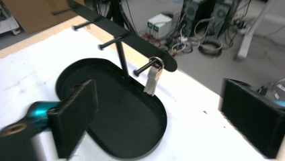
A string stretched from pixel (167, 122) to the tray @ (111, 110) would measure 0.128 meters.
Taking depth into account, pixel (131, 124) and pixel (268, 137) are 0.271 meters apart.
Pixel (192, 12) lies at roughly 1.360 meters from the camera.
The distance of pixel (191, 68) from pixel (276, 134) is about 1.345 meters.
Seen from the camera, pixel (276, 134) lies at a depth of 0.060 meters.
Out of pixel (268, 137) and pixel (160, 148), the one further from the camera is pixel (160, 148).
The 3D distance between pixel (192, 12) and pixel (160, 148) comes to 1.392 meters.
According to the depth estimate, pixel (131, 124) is 0.313 meters from the camera.
